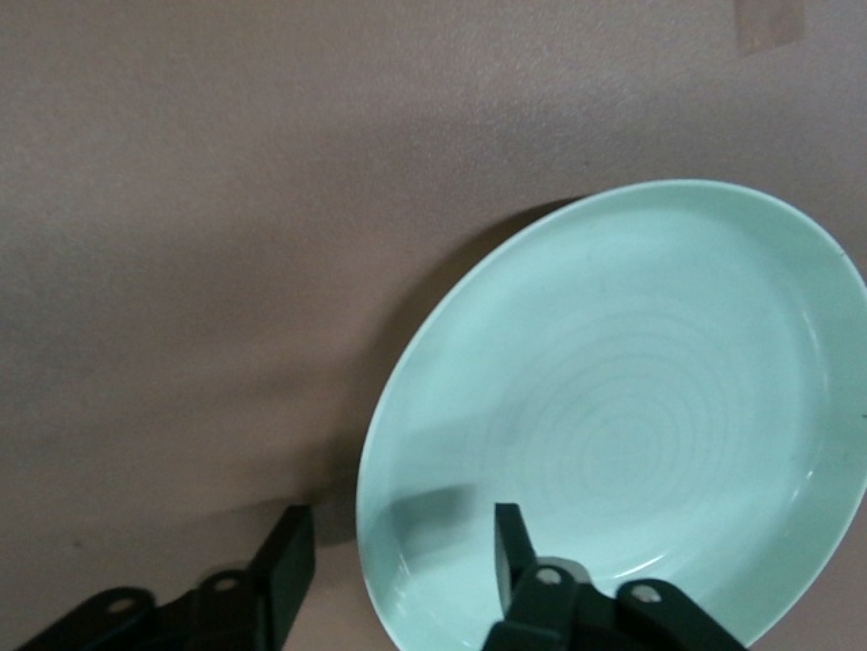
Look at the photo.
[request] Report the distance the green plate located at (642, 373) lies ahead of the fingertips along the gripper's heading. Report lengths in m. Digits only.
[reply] 0.011
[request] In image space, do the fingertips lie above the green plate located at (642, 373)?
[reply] no
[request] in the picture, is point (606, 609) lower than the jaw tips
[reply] yes
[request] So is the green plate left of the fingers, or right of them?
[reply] right
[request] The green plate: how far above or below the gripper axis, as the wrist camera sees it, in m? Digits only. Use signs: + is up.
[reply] 0.048
